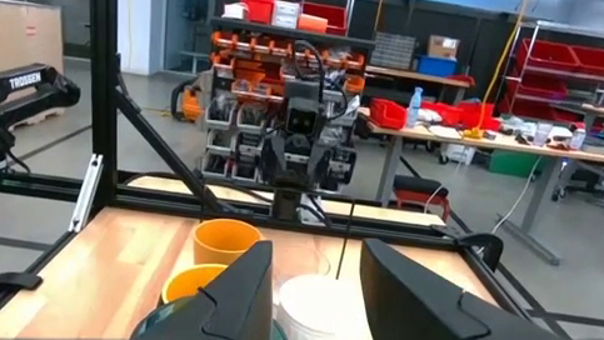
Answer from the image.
Input: Which is nearer to us in this shot, the surface at (x=265, y=45) or the surface at (x=562, y=23)?
Output: The surface at (x=265, y=45).
Input: The surface at (x=201, y=301) or the surface at (x=433, y=114), which one's closer?
Output: The surface at (x=201, y=301).
Input: Is the surface at (x=153, y=294) more than 1 foot from where the picture was taken? True or false?
Output: True.
Input: Could you figure out which of the surface at (x=533, y=111) and the surface at (x=228, y=278) is farther away?
Output: The surface at (x=533, y=111).
Input: How far apart are the surface at (x=201, y=301) and the surface at (x=433, y=114) in real space, point to point?
Output: 9.0 feet.
